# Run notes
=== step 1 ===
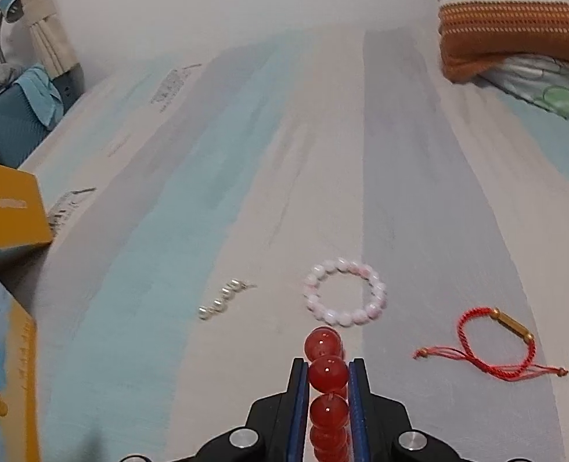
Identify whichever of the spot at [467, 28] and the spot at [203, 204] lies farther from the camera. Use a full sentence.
When the spot at [467, 28] and the spot at [203, 204] are compared by camera distance, the farther is the spot at [467, 28].

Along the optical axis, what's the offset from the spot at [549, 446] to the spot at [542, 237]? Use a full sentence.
Behind the spot at [549, 446], at a greater camera distance, sits the spot at [542, 237], by 14 cm.

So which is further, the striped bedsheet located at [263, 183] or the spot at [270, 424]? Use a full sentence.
In this photo, of the striped bedsheet located at [263, 183] and the spot at [270, 424], the more distant one is the striped bedsheet located at [263, 183].

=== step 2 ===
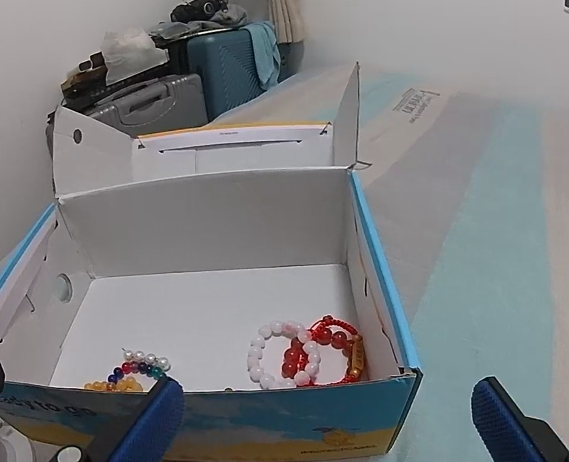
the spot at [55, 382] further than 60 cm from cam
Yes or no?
No

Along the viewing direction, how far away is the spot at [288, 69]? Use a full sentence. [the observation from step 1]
Seen from the camera, the spot at [288, 69] lies at a depth of 82 cm.

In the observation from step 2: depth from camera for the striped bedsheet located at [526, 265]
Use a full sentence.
The camera is separated from the striped bedsheet located at [526, 265] by 37 cm.

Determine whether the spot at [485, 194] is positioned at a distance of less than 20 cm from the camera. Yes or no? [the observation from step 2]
No

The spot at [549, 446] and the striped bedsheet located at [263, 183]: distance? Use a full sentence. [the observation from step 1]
Measured in 3D, the distance from the spot at [549, 446] to the striped bedsheet located at [263, 183] is 42 cm.

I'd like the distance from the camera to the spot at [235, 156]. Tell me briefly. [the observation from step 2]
The depth of the spot at [235, 156] is 56 cm.

